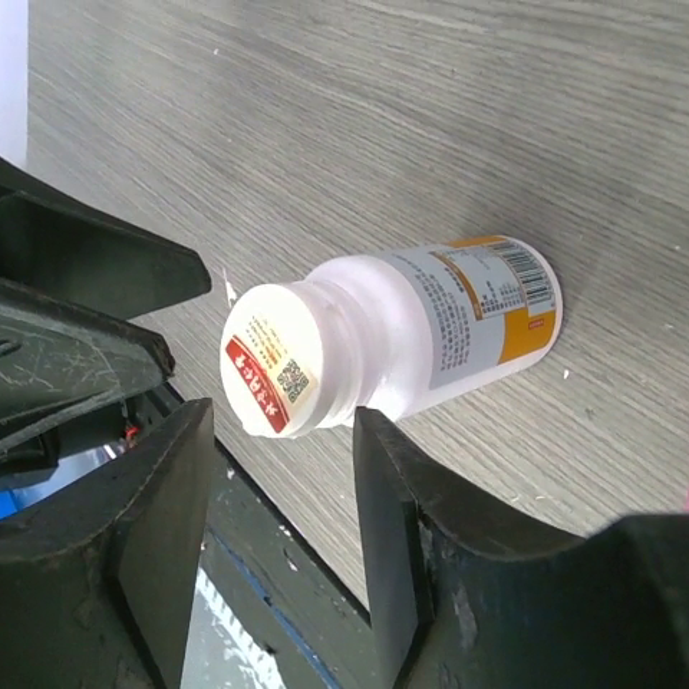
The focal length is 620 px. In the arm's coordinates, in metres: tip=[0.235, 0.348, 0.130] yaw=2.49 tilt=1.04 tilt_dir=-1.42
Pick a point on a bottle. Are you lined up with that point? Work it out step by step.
Bottle: at (402, 326)
Spot straight below the gripper: (291, 413)
Offset right in the picture ≈ 0.008 m
Offset up in the picture ≈ 0.019 m
Picture right, in the arm's axes = (cos(yaw), sin(yaw)) = (cos(2.49), sin(2.49)) = (-0.795, 0.606)
Picture up, in the arm's axes = (-sin(yaw), cos(yaw)) = (-0.606, -0.795)
Move = offset right · picture right + offset up · picture up = 0.008 · (-0.795, 0.606) + 0.019 · (-0.606, -0.795) = (-0.018, -0.010) m
Goal = tip + move = (0.235, 0.348) + (-0.018, -0.010) = (0.217, 0.338) m
Distance to move = √((-0.018)² + (-0.010)²) = 0.021 m
Lined up (within 0.02 m)? 0.021 ≥ 0.02, so no
